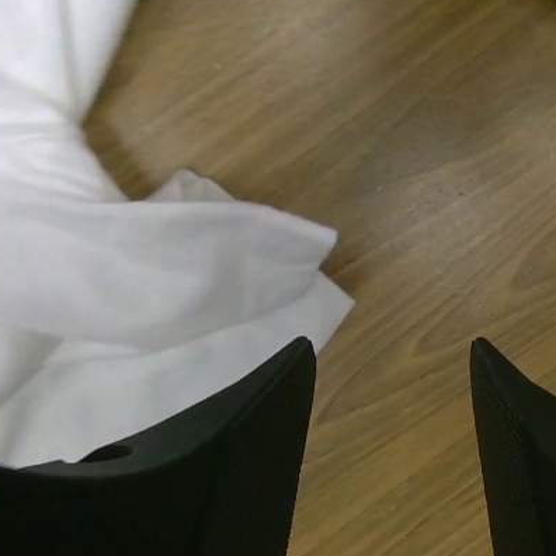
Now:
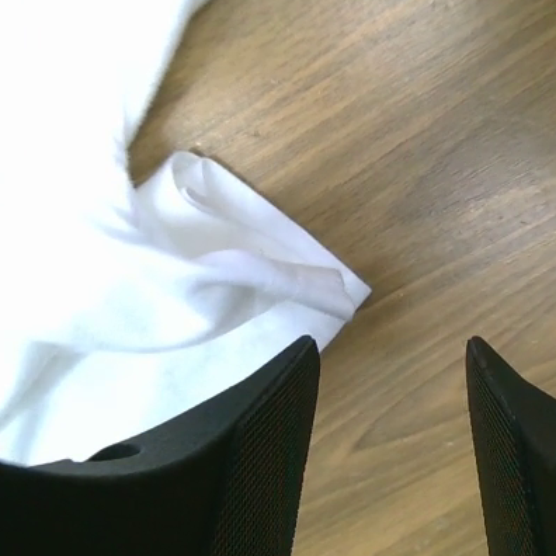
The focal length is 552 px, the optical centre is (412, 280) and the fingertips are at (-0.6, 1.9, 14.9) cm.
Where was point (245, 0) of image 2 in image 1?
out of view
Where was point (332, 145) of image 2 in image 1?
[278, 127]
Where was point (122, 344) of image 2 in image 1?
[111, 332]
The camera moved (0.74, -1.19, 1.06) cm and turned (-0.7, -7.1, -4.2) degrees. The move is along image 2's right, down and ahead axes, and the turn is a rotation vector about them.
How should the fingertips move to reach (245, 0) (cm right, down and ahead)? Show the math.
Same point in image 1: out of view, so can't triangulate
Estimated depth ≈ 15.1 cm
Right of the camera = (x − centre x) × depth / focal length = (245 − 412) × 15.1 / 552 = -4.6 cm
Down from the camera = (y − centre y) × depth / focal length = (0 − 280) × 15.1 / 552 = -7.7 cm
From the fingertips = (right, down, depth) − fingertips = (-4.6, -7.7, 15.1) − (-0.6, 1.9, 14.9) = (-4.0, -9.6, 0.2) cm
If I closed now, would that point be between the fingertips? no
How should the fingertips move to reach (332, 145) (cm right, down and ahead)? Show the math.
Same point in image 1: (278, 127)
Lens distortion: small
With the camera's turn undone = (278, 127) rotated by (0.7, 7.1, 4.2) degrees = (360, 116)
Parallax in y = 116 − 145 = -29 px
Pixels from centre = 116 − 280 = -164 px
Depth = (focal length × move down − pixels from centre × move ahead) / parallax = (552 × (-1.19) − (-164) × 1.06) / (-29) = (-656.88 − (-173.84)) / (-29) = -483.04 / (-29) = 16.7 cm
Right of the camera = (x − centre x) × depth / focal length = (332 − 412) × 16.7 / 552 = -2.4 cm
Down from the camera = (y − centre y) × depth / focal length = (145 − 280) × 16.7 / 552 = -4.1 cm
From the fingertips = (right, down, depth) − fingertips = (-2.4, -4.1, 16.7) − (-0.6, 1.9, 14.9) = (-1.8, -6.0, 1.8) cm
If I closed now, would that point be between the fingertips? no
